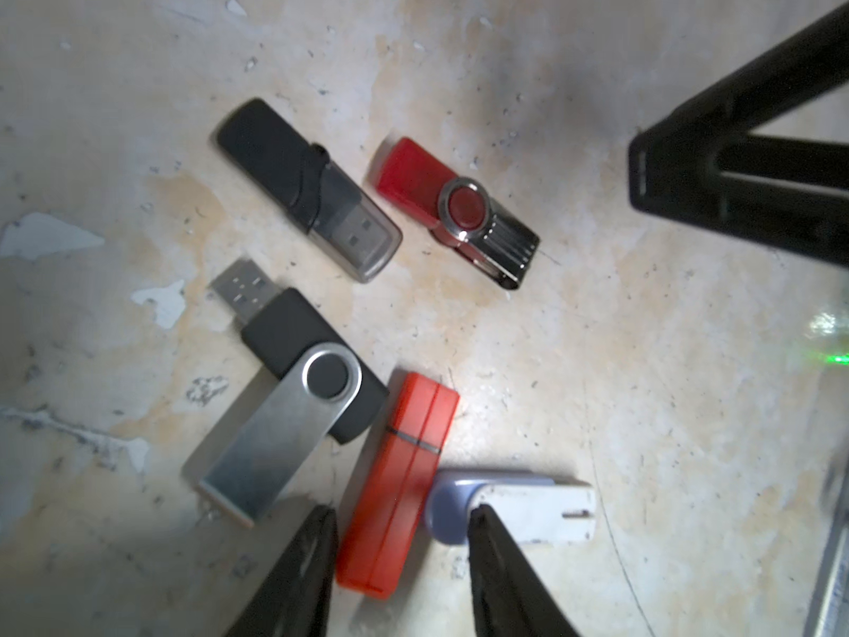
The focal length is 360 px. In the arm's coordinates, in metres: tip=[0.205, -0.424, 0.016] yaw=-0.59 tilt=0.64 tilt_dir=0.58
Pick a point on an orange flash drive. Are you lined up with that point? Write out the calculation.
Orange flash drive: pixel (399, 484)
Where the gripper would land if it went straight down: (411, 520)
Offset right in the image ≈ -0.004 m
Offset up in the image ≈ 0.010 m
Image right, in the arm's axes = (cos(yaw), sin(yaw)) = (cos(-0.59), sin(-0.59)) = (0.831, -0.556)
Image up, in the arm's axes = (-sin(yaw), cos(yaw)) = (0.556, 0.831)
Move = offset right * image right + offset up * image up = -0.004 * (0.831, -0.556) + 0.010 * (0.556, 0.831) = (0.002, 0.011) m
New position = tip + move = (0.205, -0.424) + (0.002, 0.011) = (0.207, -0.413) m
Distance to move = sqrt(0.002^2 + 0.011^2) = 0.011 m
Lined up (within 0.02 m)? 0.011 < 0.02, so yes
